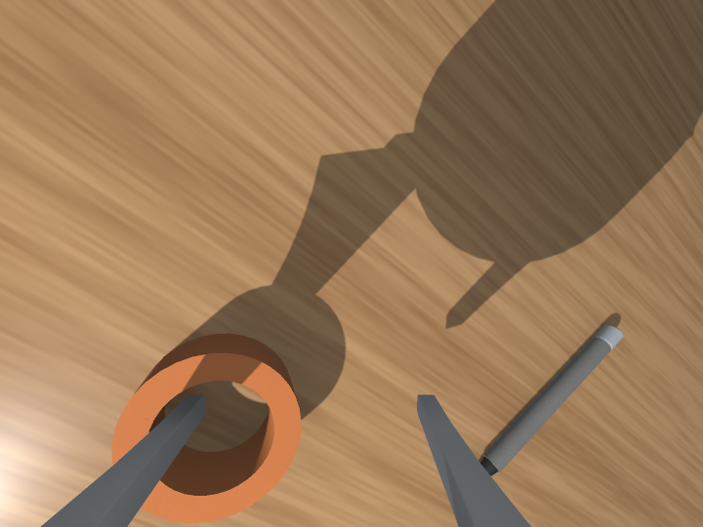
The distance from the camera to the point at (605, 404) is 0.16 metres.
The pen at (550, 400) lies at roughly 0.14 metres from the camera.
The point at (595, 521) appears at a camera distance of 0.17 metres.
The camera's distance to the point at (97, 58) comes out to 0.09 metres.
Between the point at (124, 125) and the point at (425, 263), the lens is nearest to the point at (124, 125).
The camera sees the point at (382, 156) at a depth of 0.12 metres.
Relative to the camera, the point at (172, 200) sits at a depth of 0.10 metres.
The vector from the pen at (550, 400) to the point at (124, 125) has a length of 0.19 metres.
